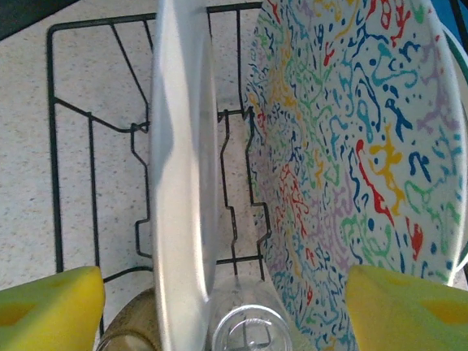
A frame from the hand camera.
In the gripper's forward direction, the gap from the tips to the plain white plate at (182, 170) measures 1.1 inches.
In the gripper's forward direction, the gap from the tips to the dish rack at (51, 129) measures 5.8 inches.
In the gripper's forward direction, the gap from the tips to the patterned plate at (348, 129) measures 3.4 inches.
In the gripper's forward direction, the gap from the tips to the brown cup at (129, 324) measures 3.2 inches.
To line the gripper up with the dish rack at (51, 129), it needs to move 4.9 inches left.
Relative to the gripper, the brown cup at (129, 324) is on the left.
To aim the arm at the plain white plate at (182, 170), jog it 0.6 inches left and 0.9 inches up.
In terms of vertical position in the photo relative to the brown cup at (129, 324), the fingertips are further up.
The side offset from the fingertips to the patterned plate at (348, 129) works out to 2.5 inches right.
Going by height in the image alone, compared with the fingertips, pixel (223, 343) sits lower.
